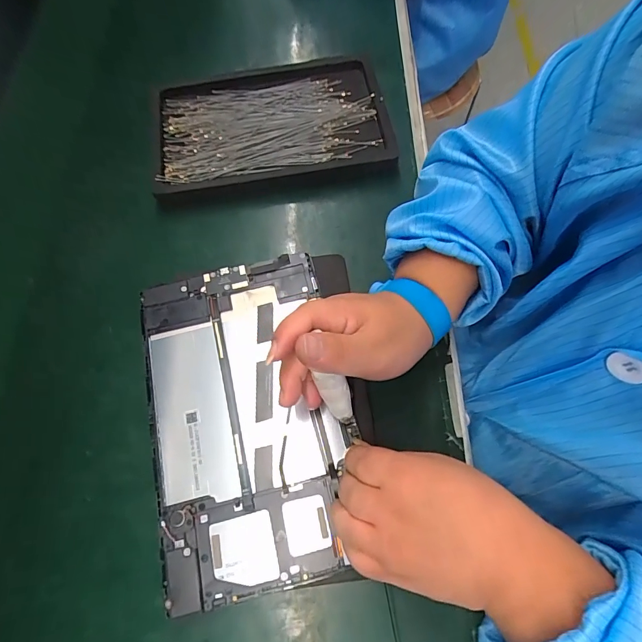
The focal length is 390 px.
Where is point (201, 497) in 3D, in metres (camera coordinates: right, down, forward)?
(-0.084, 0.124, 0.276)

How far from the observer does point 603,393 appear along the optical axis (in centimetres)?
22.9

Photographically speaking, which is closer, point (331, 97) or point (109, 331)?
point (109, 331)

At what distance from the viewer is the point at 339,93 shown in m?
0.437

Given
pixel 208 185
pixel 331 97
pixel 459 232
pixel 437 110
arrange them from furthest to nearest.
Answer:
pixel 437 110
pixel 331 97
pixel 208 185
pixel 459 232

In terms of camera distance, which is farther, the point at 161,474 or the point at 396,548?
the point at 161,474

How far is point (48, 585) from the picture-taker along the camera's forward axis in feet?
0.934

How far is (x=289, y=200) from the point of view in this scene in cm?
41.8

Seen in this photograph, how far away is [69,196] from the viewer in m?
0.422

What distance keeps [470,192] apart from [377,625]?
301 mm

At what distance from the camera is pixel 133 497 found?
0.994 ft

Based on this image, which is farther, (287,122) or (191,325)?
(287,122)

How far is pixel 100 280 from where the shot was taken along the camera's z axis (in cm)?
37.7

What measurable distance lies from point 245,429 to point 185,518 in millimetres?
70

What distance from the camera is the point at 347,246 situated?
0.387 meters

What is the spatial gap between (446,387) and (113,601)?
0.962 ft

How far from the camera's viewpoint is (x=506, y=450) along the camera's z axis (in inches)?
11.95

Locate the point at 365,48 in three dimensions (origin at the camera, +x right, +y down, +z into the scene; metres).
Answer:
(0.061, -0.371, 0.533)

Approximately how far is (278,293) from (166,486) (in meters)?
0.167

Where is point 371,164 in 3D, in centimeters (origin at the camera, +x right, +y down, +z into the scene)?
(5.0, -15.6, 38.9)

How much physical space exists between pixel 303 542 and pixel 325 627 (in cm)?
6.0

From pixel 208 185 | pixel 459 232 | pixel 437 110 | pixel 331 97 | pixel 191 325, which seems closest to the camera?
pixel 459 232

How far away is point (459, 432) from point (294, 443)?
0.133 meters
